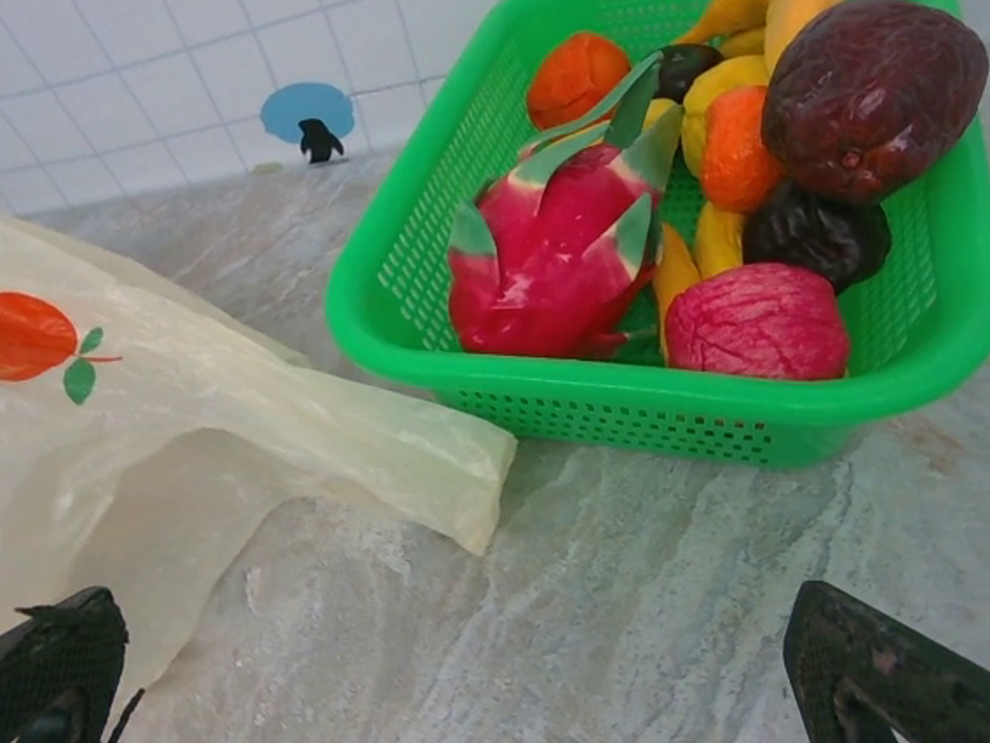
Using clock directions with 12 straight ahead, is the green basket at pixel <919, 327> nearer 9 o'clock or 3 o'clock for someone behind the camera facing the same way?
=> 3 o'clock
If the camera may only move in a straight line, which of the red dragon fruit at pixel <556, 248> or the orange fruit at pixel <583, 70> is the longer trip to bump?
=> the orange fruit
When a scanner sweeps this picture from top to bottom, does it reach the red dragon fruit at pixel <556, 248> later than the orange fruit at pixel <583, 70>?
=> yes
